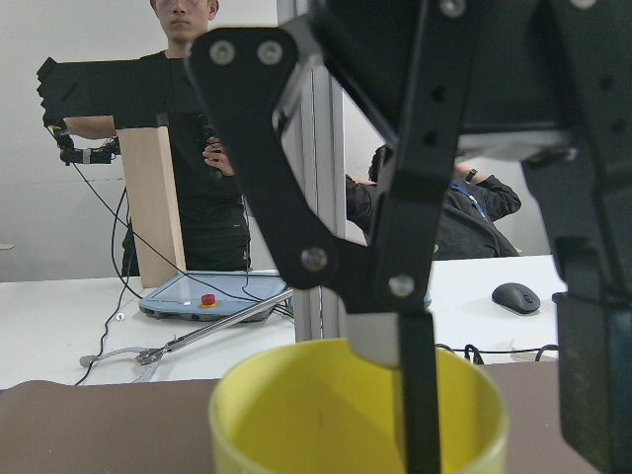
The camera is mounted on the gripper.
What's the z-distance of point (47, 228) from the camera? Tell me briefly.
In this image, the depth of point (47, 228) is roughly 93.8 in.
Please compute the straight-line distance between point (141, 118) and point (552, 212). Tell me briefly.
Measured in 3D, the distance from point (141, 118) to point (552, 212) is 42.4 in.
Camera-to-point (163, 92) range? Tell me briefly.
The z-distance from the camera to point (163, 92) is 41.2 in.
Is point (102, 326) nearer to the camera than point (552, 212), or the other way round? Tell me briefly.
Of point (552, 212) and point (102, 326), the camera is closer to point (552, 212).
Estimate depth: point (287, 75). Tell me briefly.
Looking through the camera, point (287, 75) is about 4.6 in away.
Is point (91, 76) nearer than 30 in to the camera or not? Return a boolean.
false
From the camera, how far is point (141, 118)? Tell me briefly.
Measured from the camera, point (141, 118) is 41.7 in away.
